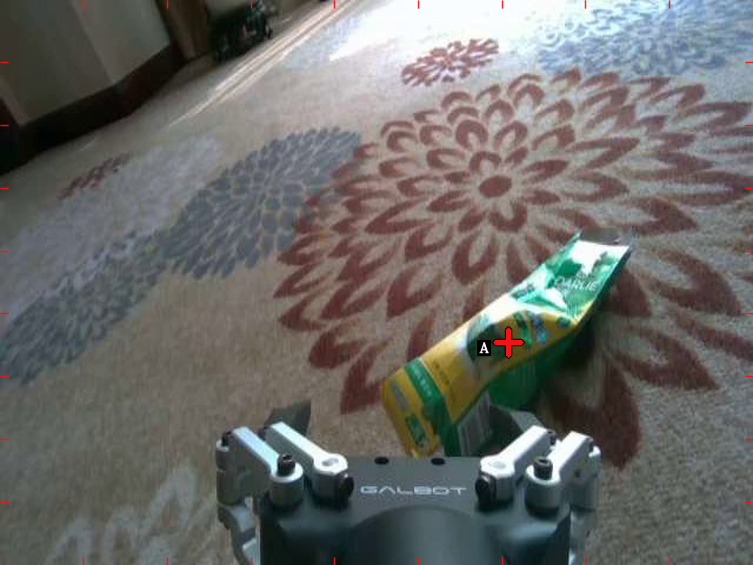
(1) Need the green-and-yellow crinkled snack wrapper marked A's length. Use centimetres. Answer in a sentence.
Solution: The object referred to as the green-and-yellow crinkled snack wrapper marked A is roughly 19.7 centimeters long.
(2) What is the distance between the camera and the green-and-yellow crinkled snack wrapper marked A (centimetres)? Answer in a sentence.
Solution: The camera is separated from the green-and-yellow crinkled snack wrapper marked A by 26.3 centimeters.
